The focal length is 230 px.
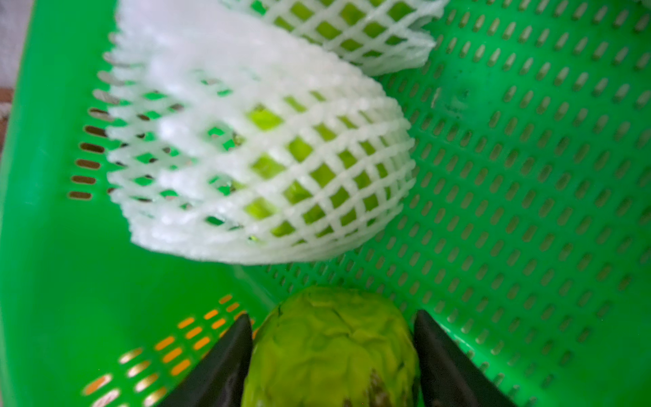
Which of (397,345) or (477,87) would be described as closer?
(397,345)

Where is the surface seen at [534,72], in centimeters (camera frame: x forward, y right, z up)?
(9.8, 8.9, 5.1)

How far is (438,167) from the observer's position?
113 mm

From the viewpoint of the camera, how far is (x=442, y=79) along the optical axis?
112mm

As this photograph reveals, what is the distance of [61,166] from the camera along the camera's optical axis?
0.096 meters

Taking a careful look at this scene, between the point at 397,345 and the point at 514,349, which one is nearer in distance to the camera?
the point at 397,345

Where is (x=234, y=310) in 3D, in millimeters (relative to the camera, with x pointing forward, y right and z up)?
(141, -58, -64)

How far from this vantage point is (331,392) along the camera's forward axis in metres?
0.062

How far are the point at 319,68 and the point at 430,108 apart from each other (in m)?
0.074

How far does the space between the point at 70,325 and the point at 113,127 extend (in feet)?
0.267

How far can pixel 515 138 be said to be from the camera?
0.101m

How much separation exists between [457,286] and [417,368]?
0.044 metres

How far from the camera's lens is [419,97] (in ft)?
0.383

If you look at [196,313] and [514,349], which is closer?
[514,349]

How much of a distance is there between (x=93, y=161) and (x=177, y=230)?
2.88 inches

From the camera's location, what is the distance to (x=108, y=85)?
0.316ft

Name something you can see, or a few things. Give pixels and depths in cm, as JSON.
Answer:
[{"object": "bare custard apple", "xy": [331, 349], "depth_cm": 6.7}, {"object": "small green basket", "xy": [528, 176], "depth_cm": 9.9}, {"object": "sleeved custard apple", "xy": [268, 166], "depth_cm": 5.9}]

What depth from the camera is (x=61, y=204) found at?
0.327 ft
